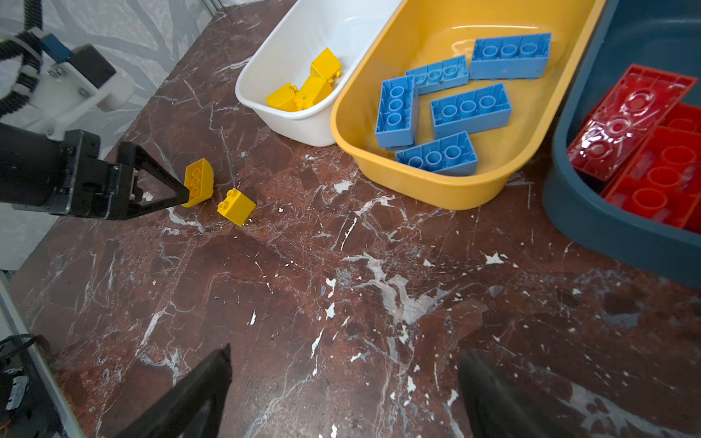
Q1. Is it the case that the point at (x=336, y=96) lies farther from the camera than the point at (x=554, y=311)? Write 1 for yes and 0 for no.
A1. 1

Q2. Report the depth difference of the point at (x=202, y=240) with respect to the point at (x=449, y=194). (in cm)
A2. ~12.9cm

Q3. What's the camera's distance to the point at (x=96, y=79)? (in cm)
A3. ~22.8cm

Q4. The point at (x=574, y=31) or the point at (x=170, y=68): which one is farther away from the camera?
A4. the point at (x=170, y=68)

